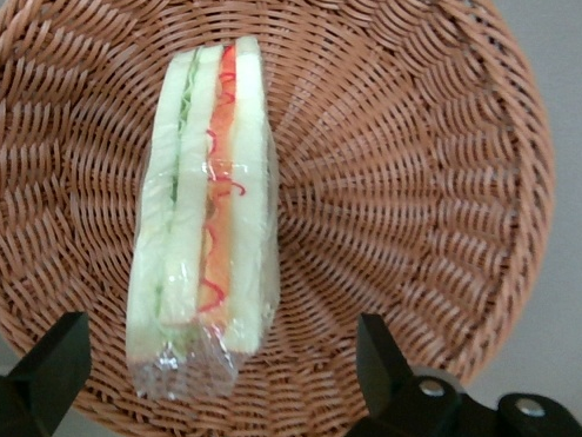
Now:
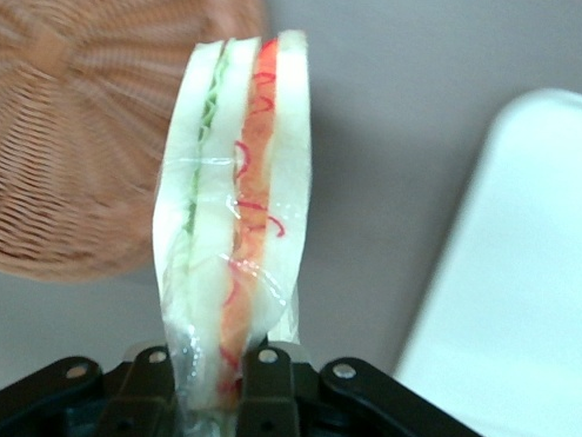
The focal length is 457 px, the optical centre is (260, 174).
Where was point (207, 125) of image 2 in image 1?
moved
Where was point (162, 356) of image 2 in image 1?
on the gripper
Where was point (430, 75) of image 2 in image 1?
out of view
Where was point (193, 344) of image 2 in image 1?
moved
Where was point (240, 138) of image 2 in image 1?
moved
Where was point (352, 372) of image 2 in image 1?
on the gripper
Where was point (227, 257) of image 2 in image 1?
moved
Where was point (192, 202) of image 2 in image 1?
moved
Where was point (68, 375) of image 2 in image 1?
on the gripper
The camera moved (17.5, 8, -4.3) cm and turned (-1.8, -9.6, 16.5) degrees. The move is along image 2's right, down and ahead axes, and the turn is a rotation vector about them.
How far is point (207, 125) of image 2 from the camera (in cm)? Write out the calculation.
Match in image 1: it moved, so can't triangulate
Depth by eye ~ 16.0 cm
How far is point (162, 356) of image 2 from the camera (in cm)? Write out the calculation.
Match in image 1: it moves with the camera, so can't triangulate
Depth by eye ~ 11.7 cm
